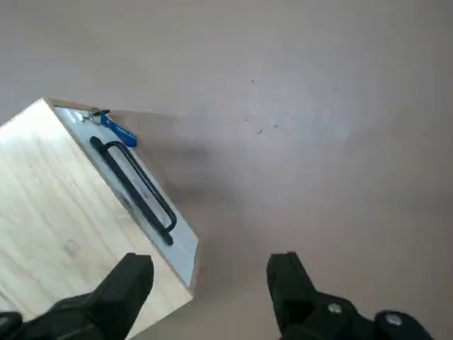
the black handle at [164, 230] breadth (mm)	38
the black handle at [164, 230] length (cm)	17
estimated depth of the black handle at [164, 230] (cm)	44
